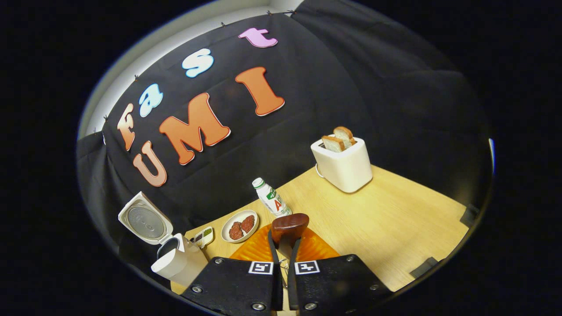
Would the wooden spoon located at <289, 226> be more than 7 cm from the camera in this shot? Yes.
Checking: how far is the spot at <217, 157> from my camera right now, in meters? 0.681 m.
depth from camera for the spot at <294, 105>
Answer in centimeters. 66.6 cm.
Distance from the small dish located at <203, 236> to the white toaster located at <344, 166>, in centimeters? 76.2 cm.
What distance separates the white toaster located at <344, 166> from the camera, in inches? 14.5 in.
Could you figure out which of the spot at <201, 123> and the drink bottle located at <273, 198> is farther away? The spot at <201, 123>.
